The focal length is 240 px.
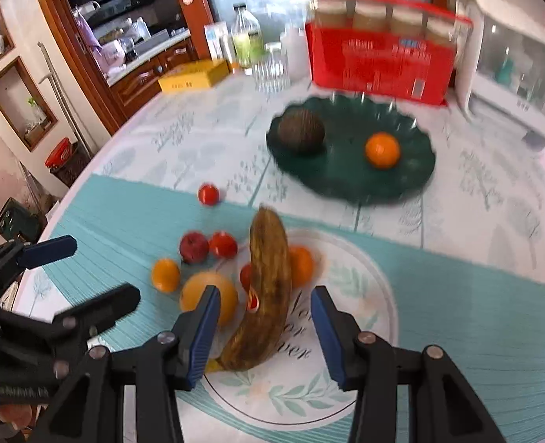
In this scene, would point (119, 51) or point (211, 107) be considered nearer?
point (211, 107)

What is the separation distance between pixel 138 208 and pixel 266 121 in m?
0.254

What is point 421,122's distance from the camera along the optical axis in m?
0.346

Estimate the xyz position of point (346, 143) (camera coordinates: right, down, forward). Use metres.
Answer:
(0.106, -0.111, 0.320)

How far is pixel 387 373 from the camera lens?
0.056m

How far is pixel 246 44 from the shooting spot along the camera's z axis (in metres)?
0.468

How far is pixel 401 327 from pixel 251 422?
0.164m

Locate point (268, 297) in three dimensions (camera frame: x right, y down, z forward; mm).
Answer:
(-2, 57, 173)

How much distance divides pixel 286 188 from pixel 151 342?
25.2cm

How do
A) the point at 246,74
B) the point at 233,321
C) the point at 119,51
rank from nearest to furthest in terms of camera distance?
the point at 233,321
the point at 246,74
the point at 119,51

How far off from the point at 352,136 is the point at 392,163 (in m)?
0.084

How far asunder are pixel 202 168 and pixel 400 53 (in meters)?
0.397

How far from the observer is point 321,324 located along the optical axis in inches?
3.78

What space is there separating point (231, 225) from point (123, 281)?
16.1cm

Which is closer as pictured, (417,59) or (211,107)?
(417,59)

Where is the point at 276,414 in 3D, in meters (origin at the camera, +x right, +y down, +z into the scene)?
(0.005, 0.170, 0.161)

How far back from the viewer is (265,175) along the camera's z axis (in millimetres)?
315

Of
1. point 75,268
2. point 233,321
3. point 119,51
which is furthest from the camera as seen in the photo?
point 119,51

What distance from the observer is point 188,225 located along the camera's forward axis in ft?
0.948

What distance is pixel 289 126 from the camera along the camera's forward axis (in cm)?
28.2

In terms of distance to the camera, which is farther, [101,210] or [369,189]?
[101,210]

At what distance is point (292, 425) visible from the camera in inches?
6.03

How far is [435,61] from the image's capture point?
281 millimetres
